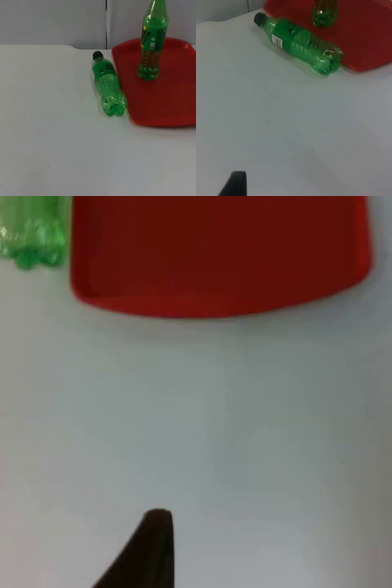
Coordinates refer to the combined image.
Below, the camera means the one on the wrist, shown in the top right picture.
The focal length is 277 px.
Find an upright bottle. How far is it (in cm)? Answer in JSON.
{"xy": [323, 12], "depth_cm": 64.7}
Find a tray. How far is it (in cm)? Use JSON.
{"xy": [370, 41], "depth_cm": 62.5}
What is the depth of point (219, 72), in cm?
60.4
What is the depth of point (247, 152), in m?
0.46
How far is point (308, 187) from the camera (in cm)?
41.5
